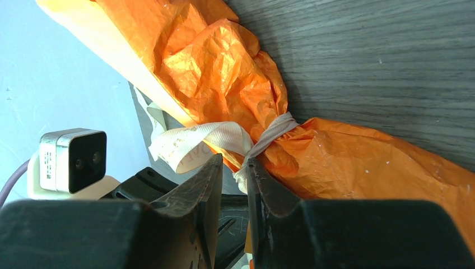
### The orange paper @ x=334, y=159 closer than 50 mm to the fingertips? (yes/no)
no

